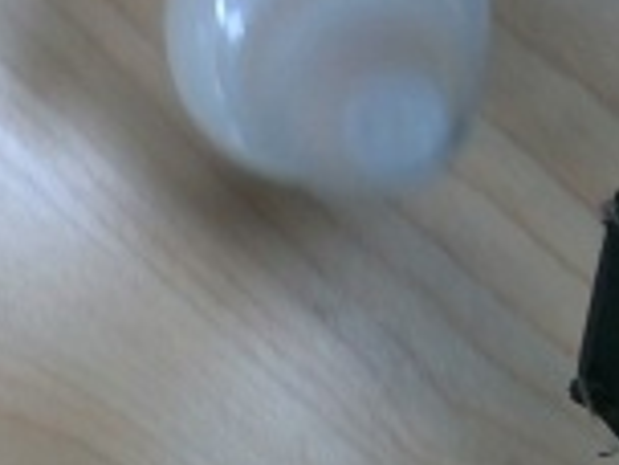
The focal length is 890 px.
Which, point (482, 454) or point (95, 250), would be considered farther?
point (482, 454)

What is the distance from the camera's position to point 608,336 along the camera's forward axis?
0.10 meters

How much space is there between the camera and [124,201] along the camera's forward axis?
5.54 inches

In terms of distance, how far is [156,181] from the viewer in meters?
0.14

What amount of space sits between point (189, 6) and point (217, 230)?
0.120 ft

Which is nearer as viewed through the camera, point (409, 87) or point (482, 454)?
point (409, 87)

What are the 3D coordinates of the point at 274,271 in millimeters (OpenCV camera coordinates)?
(-6, 6, 148)

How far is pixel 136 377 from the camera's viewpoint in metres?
0.15

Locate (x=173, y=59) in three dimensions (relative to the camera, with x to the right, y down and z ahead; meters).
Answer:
(-0.021, -0.026, 0.133)

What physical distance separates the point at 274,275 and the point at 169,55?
41mm

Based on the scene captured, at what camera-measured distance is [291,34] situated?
133mm

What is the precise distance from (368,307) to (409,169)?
0.03m

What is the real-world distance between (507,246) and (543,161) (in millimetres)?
15

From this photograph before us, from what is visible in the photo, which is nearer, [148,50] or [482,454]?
[148,50]

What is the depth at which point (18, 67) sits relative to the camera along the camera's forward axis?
0.13m

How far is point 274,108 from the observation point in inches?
5.41

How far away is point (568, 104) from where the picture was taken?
0.469 feet

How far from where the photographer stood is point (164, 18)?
130 millimetres

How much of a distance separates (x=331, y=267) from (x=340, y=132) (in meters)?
0.02

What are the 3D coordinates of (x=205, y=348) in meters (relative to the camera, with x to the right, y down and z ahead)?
(-0.018, 0.020, 0.152)
